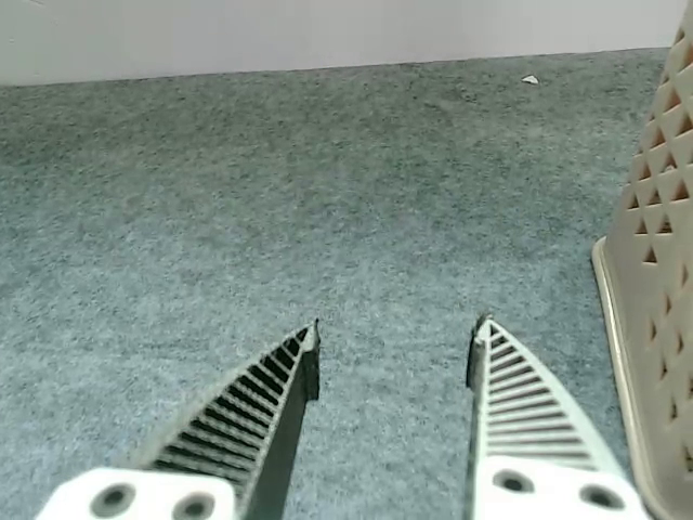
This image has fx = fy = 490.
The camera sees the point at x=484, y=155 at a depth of 317 mm.
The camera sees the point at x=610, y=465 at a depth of 77 mm.
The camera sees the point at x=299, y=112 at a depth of 380 mm.
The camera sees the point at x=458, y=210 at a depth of 285 mm.
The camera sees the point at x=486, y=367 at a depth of 104 mm.
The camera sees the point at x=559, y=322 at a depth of 226 mm.
